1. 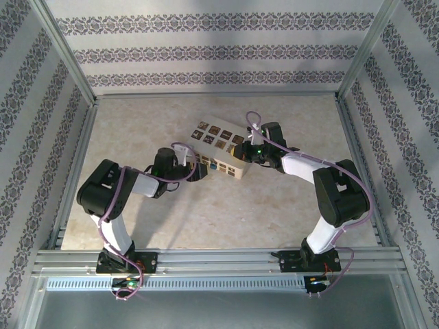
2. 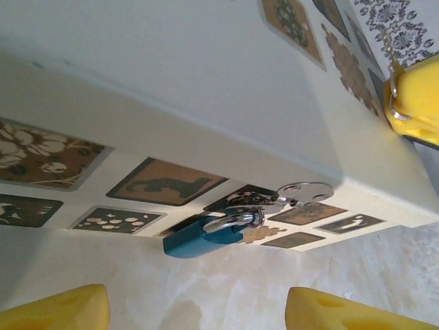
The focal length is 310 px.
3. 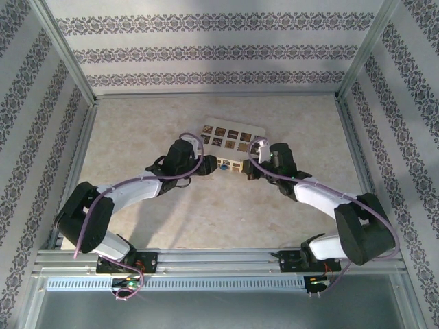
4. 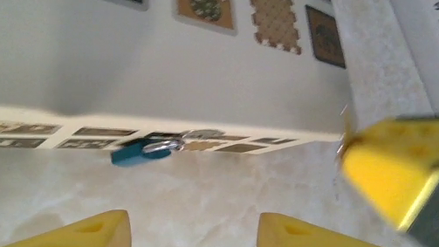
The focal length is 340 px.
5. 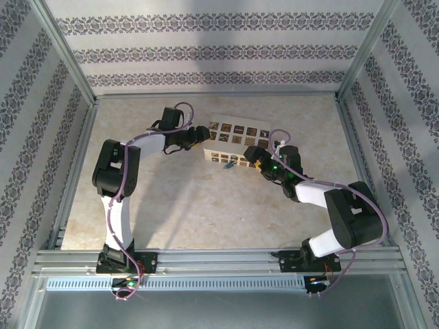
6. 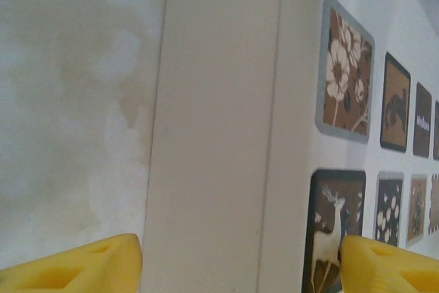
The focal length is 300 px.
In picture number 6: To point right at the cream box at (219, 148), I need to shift 0.7cm left and 2.6cm up.
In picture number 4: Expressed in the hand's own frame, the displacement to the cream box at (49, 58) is 4.9cm left, 3.5cm up and 4.0cm forward.
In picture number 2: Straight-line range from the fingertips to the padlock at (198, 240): 3.1cm.
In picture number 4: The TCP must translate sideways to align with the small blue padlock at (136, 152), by 2.9cm left.
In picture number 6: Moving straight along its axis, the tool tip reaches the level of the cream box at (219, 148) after 2.0cm.
